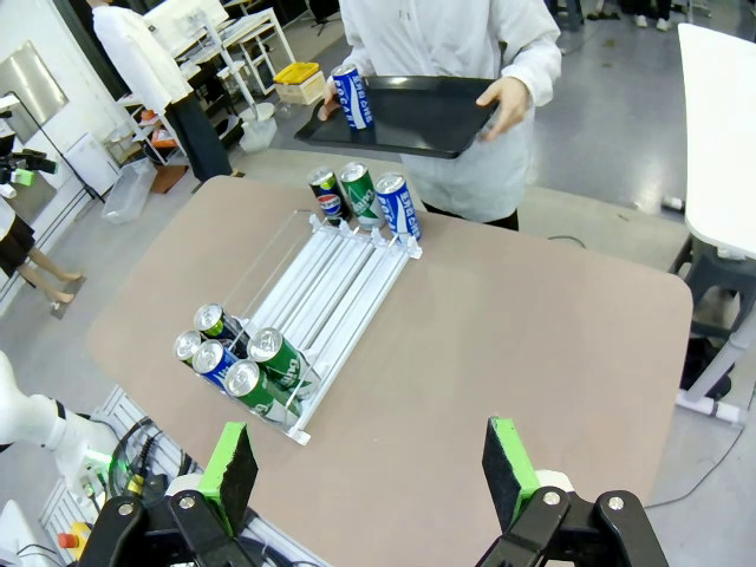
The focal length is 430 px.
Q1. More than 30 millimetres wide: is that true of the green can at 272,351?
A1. Yes.

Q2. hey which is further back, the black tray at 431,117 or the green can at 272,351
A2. The black tray.

